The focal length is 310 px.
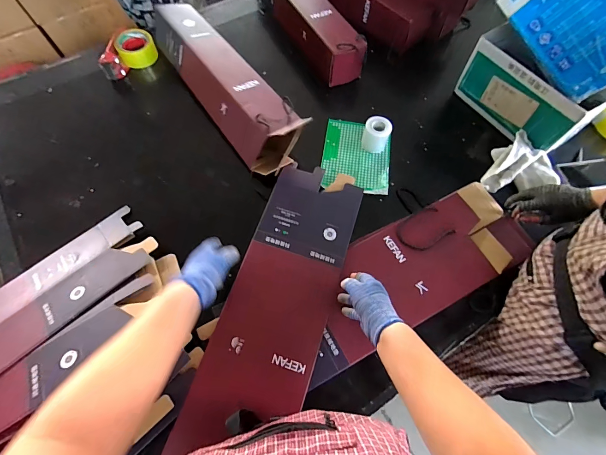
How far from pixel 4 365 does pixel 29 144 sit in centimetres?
52.0

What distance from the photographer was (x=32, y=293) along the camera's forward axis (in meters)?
0.58

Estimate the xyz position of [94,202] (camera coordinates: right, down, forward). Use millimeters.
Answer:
(-475, -56, 707)

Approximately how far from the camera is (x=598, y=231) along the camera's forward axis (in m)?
0.47

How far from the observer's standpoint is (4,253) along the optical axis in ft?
2.10

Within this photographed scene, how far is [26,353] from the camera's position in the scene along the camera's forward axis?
51.2 centimetres

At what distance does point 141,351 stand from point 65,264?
0.39m

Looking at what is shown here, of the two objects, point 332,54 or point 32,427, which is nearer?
point 32,427

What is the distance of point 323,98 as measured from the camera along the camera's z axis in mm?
865

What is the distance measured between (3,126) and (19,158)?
108mm

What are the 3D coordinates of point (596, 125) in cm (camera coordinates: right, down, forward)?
(70.2, -24.3, 74.2)

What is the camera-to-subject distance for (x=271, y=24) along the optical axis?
91.9cm

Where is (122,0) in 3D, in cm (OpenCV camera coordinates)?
(-64.6, -81.3, 111.1)

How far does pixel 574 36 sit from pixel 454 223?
386 mm

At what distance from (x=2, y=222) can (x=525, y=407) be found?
1.80 m

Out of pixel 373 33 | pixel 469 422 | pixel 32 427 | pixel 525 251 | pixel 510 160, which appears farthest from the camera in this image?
pixel 373 33

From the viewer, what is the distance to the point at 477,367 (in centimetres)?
68.0

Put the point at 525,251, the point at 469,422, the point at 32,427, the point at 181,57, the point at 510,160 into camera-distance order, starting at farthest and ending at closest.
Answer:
the point at 181,57, the point at 510,160, the point at 525,251, the point at 469,422, the point at 32,427

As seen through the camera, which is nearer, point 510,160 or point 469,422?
point 469,422

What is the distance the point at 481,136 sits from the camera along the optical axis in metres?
0.77

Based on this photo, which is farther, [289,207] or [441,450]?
[289,207]

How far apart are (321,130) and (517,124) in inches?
18.34

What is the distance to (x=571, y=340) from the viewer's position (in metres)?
0.50
